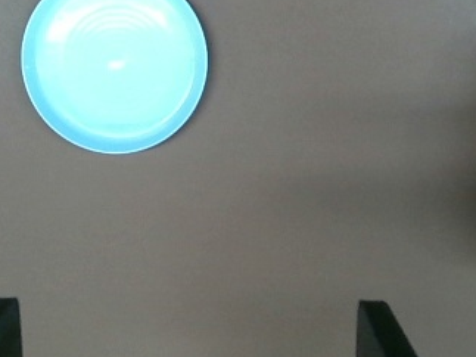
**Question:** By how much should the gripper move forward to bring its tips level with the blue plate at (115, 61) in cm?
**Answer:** about 41.9 cm

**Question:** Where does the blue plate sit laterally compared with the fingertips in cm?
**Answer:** 10.0 cm left

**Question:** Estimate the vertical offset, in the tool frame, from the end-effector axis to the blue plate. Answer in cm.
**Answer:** 8.2 cm up

